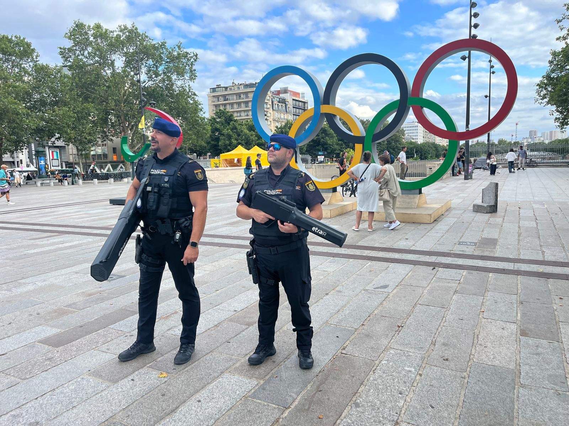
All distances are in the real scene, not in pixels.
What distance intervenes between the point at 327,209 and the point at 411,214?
2113mm

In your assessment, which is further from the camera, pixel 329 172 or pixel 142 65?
pixel 142 65

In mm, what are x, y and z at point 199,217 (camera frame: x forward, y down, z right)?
(3162, 38, -671)

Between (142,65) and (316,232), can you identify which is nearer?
(316,232)

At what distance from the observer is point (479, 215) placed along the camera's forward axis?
9.97 meters

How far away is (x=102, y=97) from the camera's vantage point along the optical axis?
1586 inches

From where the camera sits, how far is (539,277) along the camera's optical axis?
520cm

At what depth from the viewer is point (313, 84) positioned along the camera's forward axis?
36.2ft

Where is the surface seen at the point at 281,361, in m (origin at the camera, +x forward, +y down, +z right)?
(3.24, 1.21, -0.03)

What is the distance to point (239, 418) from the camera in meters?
2.54

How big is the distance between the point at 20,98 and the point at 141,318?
3601 centimetres

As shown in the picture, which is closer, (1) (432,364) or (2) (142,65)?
(1) (432,364)

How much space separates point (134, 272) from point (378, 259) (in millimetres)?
3681

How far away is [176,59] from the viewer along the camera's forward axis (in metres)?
41.2

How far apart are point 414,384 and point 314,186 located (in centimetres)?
162

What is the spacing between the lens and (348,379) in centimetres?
295

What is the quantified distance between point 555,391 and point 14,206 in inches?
714

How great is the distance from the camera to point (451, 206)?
11.7 meters

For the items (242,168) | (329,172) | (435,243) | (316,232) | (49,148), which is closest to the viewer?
(316,232)

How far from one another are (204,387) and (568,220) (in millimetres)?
9183

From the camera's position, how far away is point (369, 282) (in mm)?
5176

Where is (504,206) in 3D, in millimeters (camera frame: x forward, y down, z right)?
(11359, -187, 6265)

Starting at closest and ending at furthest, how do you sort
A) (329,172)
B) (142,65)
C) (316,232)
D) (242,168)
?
(316,232)
(329,172)
(242,168)
(142,65)
